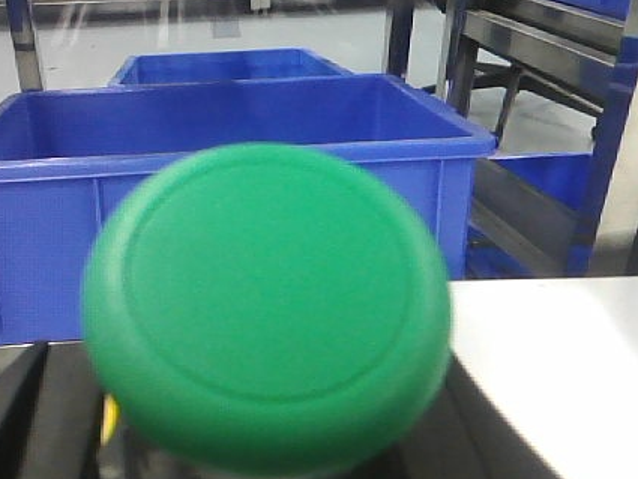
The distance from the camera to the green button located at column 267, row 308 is 0.077 m.
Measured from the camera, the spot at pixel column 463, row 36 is 1.239 m away.
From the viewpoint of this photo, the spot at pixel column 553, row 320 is 0.628 m away.
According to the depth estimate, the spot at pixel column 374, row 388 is 0.075 m from the camera.
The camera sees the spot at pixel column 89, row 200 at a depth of 0.592 m.
